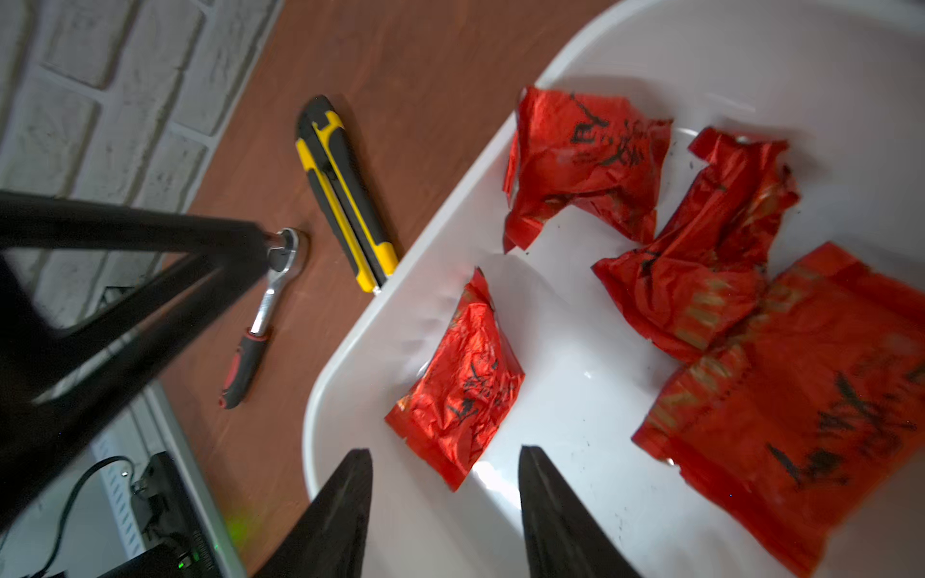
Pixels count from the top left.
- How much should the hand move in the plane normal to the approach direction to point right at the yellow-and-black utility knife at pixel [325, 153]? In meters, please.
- left 0.091 m and up 0.062 m
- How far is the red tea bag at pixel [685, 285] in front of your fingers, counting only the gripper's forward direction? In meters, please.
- 0.053 m
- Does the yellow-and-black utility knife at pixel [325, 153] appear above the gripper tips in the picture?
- yes
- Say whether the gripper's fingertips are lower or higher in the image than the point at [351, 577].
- higher
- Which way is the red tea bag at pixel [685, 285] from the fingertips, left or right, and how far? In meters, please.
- right 0.093 m
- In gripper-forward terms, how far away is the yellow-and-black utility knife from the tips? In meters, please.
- 0.187 m
